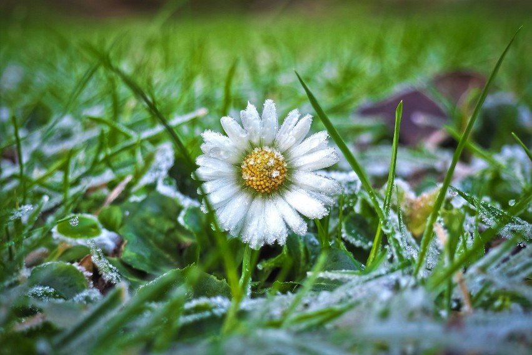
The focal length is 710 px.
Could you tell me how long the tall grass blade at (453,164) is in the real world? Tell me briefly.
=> Roughly 39 millimeters at its longest.
